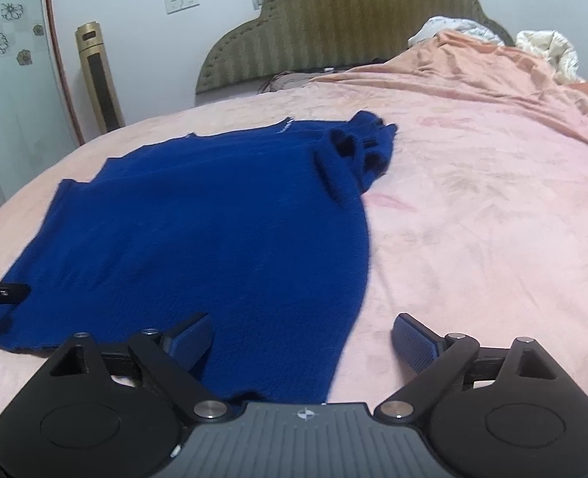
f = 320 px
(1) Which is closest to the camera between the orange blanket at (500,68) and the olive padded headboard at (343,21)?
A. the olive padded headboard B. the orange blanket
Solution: B. the orange blanket
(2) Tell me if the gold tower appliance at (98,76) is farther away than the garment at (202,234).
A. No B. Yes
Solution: B. Yes
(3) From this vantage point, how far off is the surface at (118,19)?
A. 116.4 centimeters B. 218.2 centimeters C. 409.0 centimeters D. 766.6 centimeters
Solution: A. 116.4 centimeters
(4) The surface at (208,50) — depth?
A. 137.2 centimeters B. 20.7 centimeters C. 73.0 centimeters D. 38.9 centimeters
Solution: A. 137.2 centimeters
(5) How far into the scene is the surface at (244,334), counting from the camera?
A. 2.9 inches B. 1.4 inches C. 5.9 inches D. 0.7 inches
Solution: C. 5.9 inches
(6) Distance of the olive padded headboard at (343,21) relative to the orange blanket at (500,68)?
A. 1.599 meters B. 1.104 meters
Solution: B. 1.104 meters
